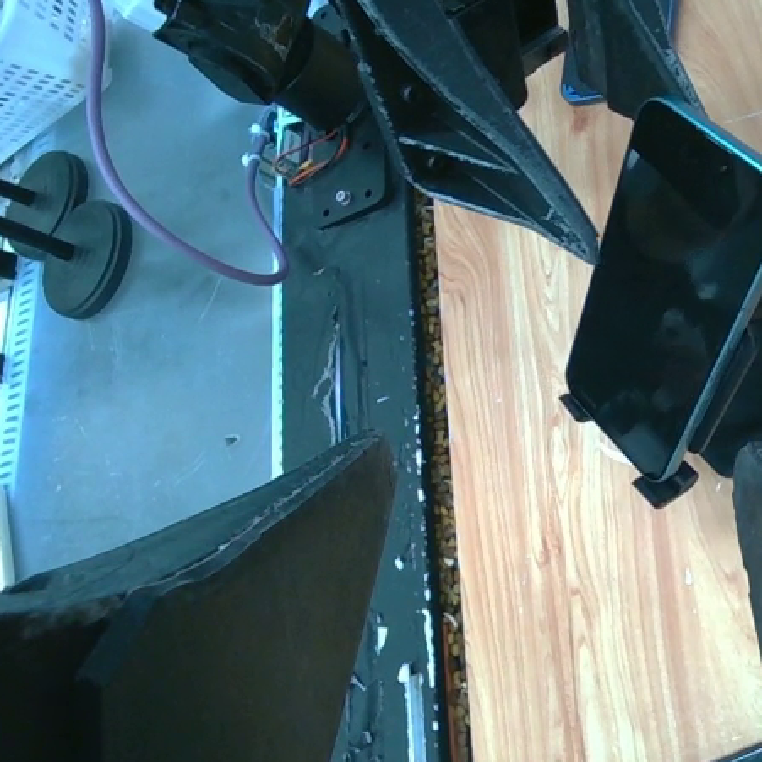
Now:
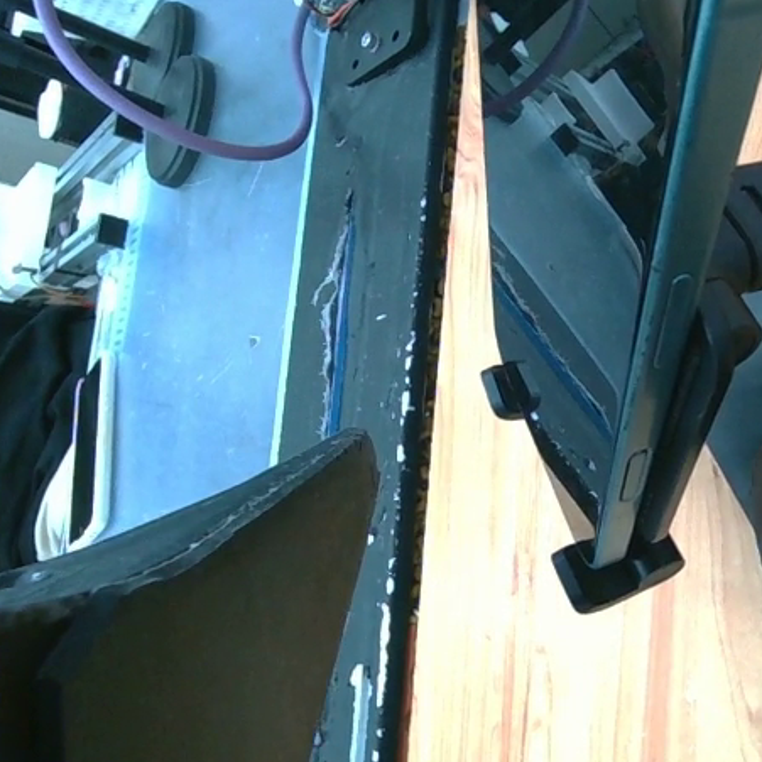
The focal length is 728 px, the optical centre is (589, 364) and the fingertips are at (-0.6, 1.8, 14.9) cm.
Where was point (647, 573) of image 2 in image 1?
[683, 483]
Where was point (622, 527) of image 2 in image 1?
[681, 450]
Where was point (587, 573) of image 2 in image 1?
[654, 486]
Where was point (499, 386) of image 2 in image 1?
[574, 403]
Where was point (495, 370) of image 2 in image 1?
[569, 395]
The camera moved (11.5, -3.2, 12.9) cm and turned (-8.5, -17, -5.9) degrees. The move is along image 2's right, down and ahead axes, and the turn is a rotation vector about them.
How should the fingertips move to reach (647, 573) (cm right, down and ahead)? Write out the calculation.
Match in image 1: (683, 483)
Lens distortion: small
With the camera's turn undone = (683, 483) rotated by (8.5, 17, 5.9) degrees = (907, 400)
Parallax in x = 907 − 647 = 260 px
Pixels from centre = 907 − 589 = 318 px
Depth = (focal length × move right − pixels from centre × move ahead) ÷ parallax = (728 × 11.5 − 318 × 12.9) ÷ 260 = (8372 − 4102.2) ÷ 260 = 4269.8 ÷ 260 = 16.4 cm
Right of the camera = (x − centre x) × depth ÷ focal length = (647 − 589) × 16.4 ÷ 728 = 1.3 cm
Down from the camera = (y − centre y) × depth ÷ focal length = (573 − 364) × 16.4 ÷ 728 = 4.7 cm
From the fingertips = (right, down, depth) − fingertips = (1.3, 4.7, 16.4) − (-0.6, 1.8, 14.9) = (1.9, 2.9, 1.5) cm
If I closed now, would that point be between the fingertips? no
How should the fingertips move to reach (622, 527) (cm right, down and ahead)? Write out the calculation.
Match in image 1: (681, 450)
Lens distortion: small
With the camera's turn undone = (681, 450) rotated by (8.5, 17, 5.9) degrees = (910, 365)
Parallax in x = 910 − 622 = 288 px
Pixels from centre = 910 − 589 = 321 px
Depth = (focal length × move right − pixels from centre × move ahead) ÷ parallax = (728 × 11.5 − 321 × 12.9) ÷ 288 = (8372 − 4140.9) ÷ 288 = 4231.1 ÷ 288 = 14.7 cm
Right of the camera = (x − centre x) × depth ÷ focal length = (622 − 589) × 14.7 ÷ 728 = 0.7 cm
Down from the camera = (y − centre y) × depth ÷ focal length = (527 − 364) × 14.7 ÷ 728 = 3.3 cm
From the fingertips = (right, down, depth) − fingertips = (0.7, 3.3, 14.7) − (-0.6, 1.8, 14.9) = (1.3, 1.5, -0.2) cm
If I closed now, would that point be between the fingertips? yes
